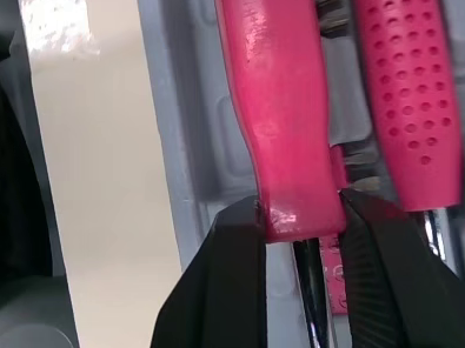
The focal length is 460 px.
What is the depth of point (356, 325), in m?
0.08
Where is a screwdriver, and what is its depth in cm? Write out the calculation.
Position in the image: (399, 15)
Endpoints: (366, 81), (450, 66)
Size in the image = √((450 − 366)² + (81 − 66)²) = 85 px
Actual size ≈ 2.2 cm
Depth = focal length × actual size ÷ size in the image = 460 × 2.2 ÷ 85 = 11.9 cm
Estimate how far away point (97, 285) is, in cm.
17.1
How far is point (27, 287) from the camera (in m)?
0.29
